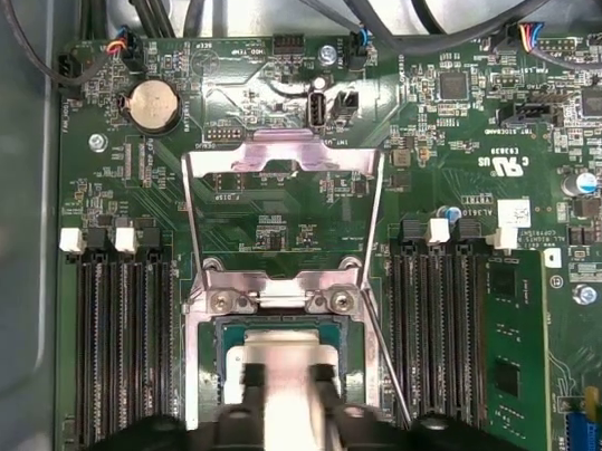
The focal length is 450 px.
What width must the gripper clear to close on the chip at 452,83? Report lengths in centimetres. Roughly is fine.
Close to 1 cm.

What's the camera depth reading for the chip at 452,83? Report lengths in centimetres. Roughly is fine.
About 18 cm from the camera.

